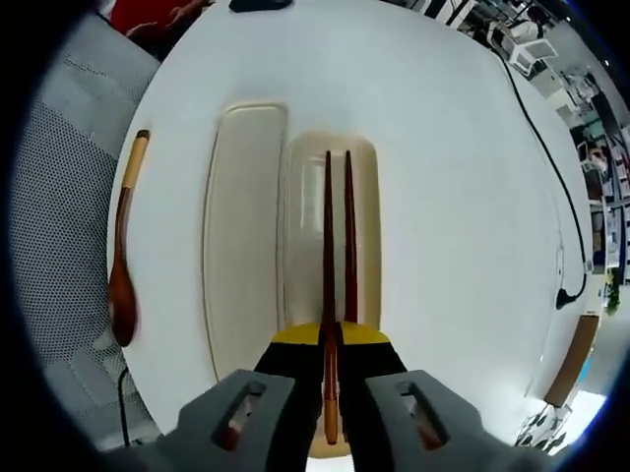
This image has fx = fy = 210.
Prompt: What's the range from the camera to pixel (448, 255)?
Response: The distance between the lens and pixel (448, 255) is 142 mm.

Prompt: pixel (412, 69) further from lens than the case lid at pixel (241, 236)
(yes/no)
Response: yes

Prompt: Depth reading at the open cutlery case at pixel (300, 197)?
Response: The open cutlery case at pixel (300, 197) has a depth from the camera of 131 mm.

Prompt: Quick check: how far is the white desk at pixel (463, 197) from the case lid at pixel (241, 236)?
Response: The actual distance between the white desk at pixel (463, 197) and the case lid at pixel (241, 236) is close to 176 mm.

